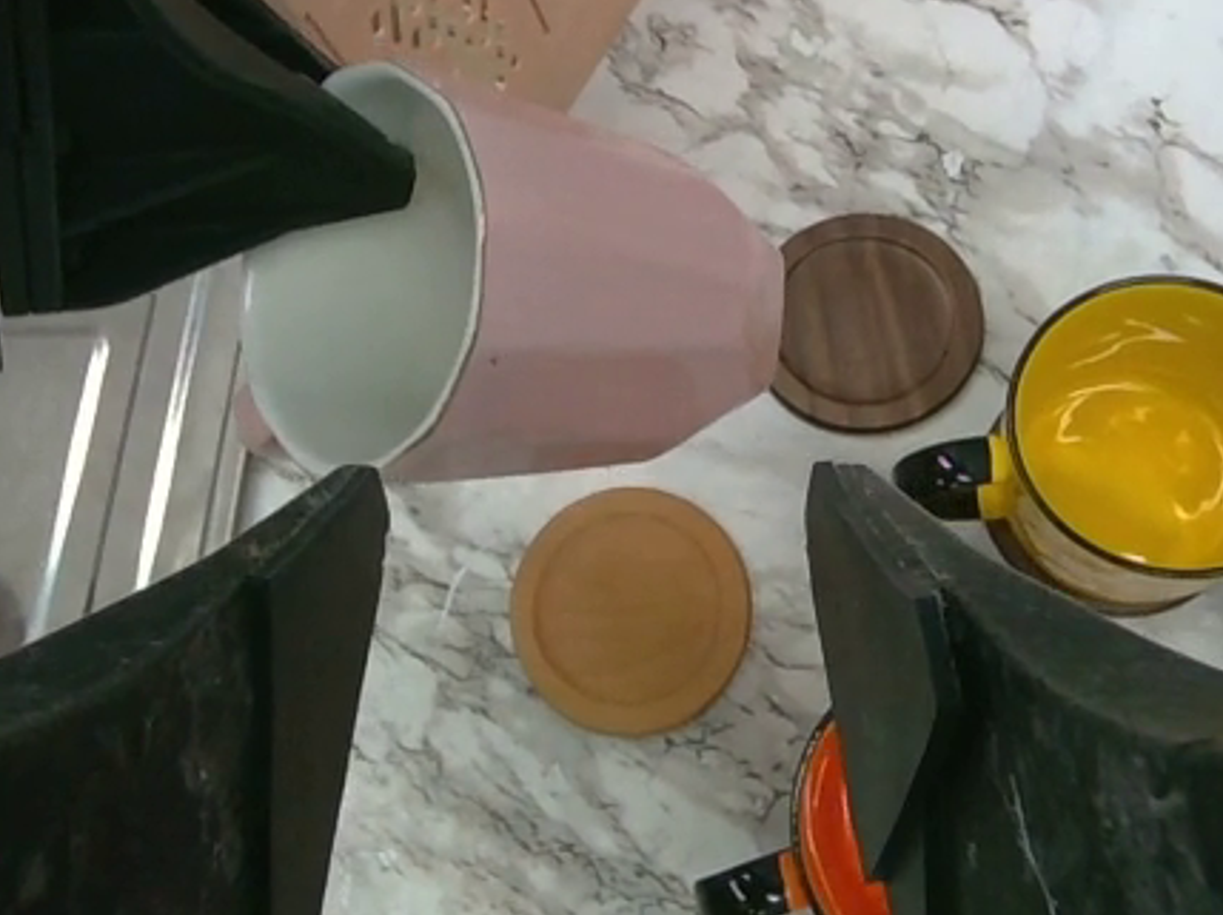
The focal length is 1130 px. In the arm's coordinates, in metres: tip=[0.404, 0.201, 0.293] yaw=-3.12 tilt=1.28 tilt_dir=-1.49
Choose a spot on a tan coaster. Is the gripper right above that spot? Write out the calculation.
Tan coaster: pixel (631, 582)
Spot straight below the gripper: (763, 683)
Offset right in the picture: about -0.046 m
Offset up in the picture: about 0.037 m
Picture right, in the arm's axes = (cos(yaw), sin(yaw)) = (cos(-3.12), sin(-3.12)) = (-1.000, -0.022)
Picture up, in the arm's axes = (-sin(yaw), cos(yaw)) = (0.022, -1.000)
Move = offset right * picture right + offset up * picture up = -0.046 * (-1.000, -0.022) + 0.037 * (0.022, -1.000) = (0.047, -0.036) m
New position = tip + move = (0.404, 0.201) + (0.047, -0.036) = (0.451, 0.165) m
Distance to move = sqrt(0.047^2 + (-0.036)^2) = 0.059 m
Lined up (within 0.02 m)? 0.059 >= 0.02, so no
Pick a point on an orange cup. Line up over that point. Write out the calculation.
Orange cup: pixel (816, 873)
Spot straight below the gripper: (763, 683)
Offset right in the picture: about 0.019 m
Offset up in the picture: about -0.057 m
Picture right, in the arm's axes = (cos(yaw), sin(yaw)) = (cos(-3.12), sin(-3.12)) = (-1.000, -0.022)
Picture up, in the arm's axes = (-sin(yaw), cos(yaw)) = (0.022, -1.000)
Move = offset right * picture right + offset up * picture up = 0.019 * (-1.000, -0.022) + (-0.057) * (0.022, -1.000) = (-0.020, 0.057) m
New position = tip + move = (0.404, 0.201) + (-0.020, 0.057) = (0.384, 0.258) m
Distance to move = sqrt((-0.020)^2 + 0.057^2) = 0.060 m
Already lined up (within 0.02 m)? 0.060 >= 0.02, so no
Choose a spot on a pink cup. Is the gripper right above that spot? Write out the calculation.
Pink cup: pixel (568, 303)
Spot straight below the gripper: (763, 683)
Offset right in the picture: about -0.015 m
Offset up in the picture: about 0.047 m
Picture right, in the arm's axes = (cos(yaw), sin(yaw)) = (cos(-3.12), sin(-3.12)) = (-1.000, -0.022)
Picture up, in the arm's axes = (-sin(yaw), cos(yaw)) = (0.022, -1.000)
Move = offset right * picture right + offset up * picture up = -0.015 * (-1.000, -0.022) + 0.047 * (0.022, -1.000) = (0.016, -0.047) m
New position = tip + move = (0.404, 0.201) + (0.016, -0.047) = (0.420, 0.154) m
Distance to move = sqrt(0.016^2 + (-0.047)^2) = 0.050 m
Lined up (within 0.02 m)? 0.050 >= 0.02, so no
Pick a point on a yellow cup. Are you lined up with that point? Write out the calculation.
Yellow cup: pixel (1164, 451)
Spot straight below the gripper: (763, 683)
Offset right in the picture: about 0.145 m
Offset up in the picture: about 0.070 m
Picture right, in the arm's axes = (cos(yaw), sin(yaw)) = (cos(-3.12), sin(-3.12)) = (-1.000, -0.022)
Picture up, in the arm's axes = (-sin(yaw), cos(yaw)) = (0.022, -1.000)
Move = offset right * picture right + offset up * picture up = 0.145 * (-1.000, -0.022) + 0.070 * (0.022, -1.000) = (-0.143, -0.073) m
New position = tip + move = (0.404, 0.201) + (-0.143, -0.073) = (0.261, 0.128) m
Distance to move = sqrt((-0.143)^2 + (-0.073)^2) = 0.161 m
Lined up (within 0.02 m)? 0.161 >= 0.02, so no
